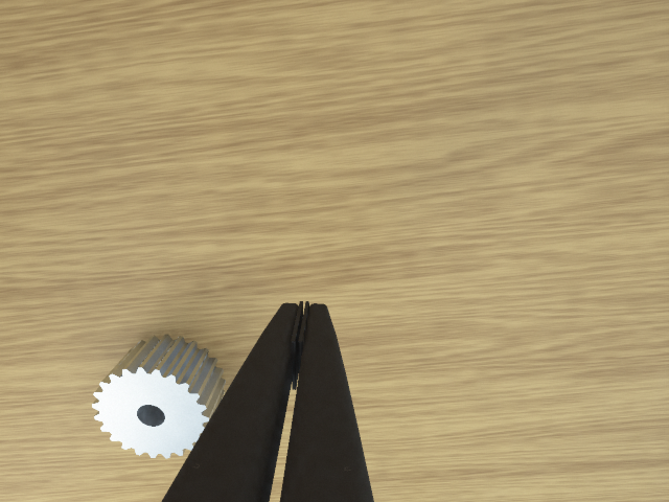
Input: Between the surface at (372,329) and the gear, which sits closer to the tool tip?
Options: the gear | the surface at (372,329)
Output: the surface at (372,329)
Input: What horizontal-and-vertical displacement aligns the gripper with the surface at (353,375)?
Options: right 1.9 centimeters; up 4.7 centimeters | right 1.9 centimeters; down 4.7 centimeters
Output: right 1.9 centimeters; down 4.7 centimeters
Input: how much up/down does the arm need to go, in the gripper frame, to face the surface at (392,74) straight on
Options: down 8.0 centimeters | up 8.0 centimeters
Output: up 8.0 centimeters
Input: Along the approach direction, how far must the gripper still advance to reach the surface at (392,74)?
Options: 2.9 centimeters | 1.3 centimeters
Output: 2.9 centimeters
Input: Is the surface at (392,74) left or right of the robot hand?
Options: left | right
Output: right
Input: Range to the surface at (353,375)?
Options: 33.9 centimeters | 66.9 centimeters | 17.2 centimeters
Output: 17.2 centimeters
